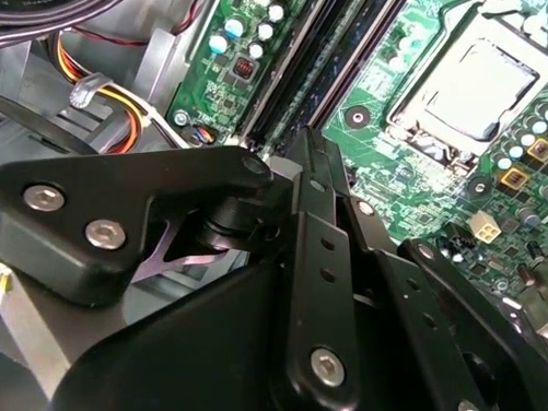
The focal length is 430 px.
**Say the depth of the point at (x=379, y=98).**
20.0 cm

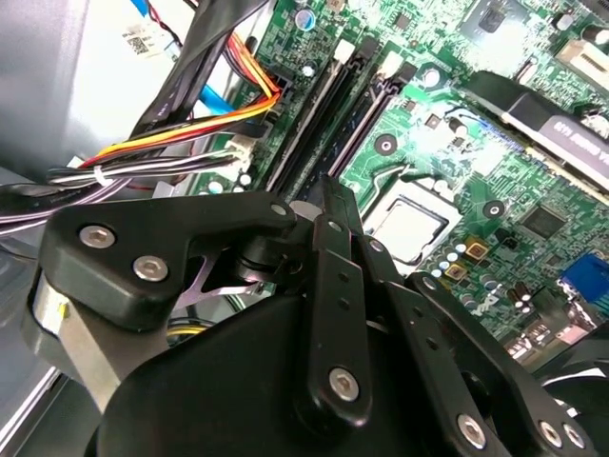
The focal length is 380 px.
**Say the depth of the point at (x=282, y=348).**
7.3 cm

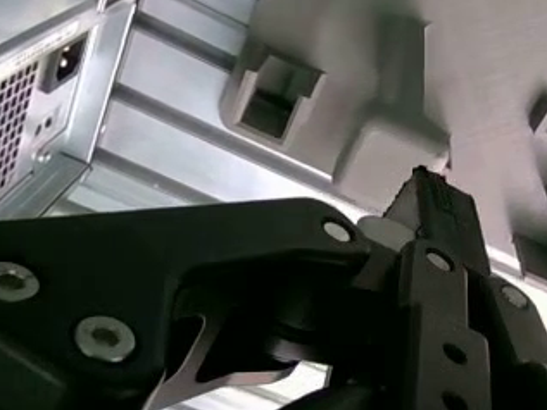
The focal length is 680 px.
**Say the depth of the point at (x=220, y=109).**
36.4 cm

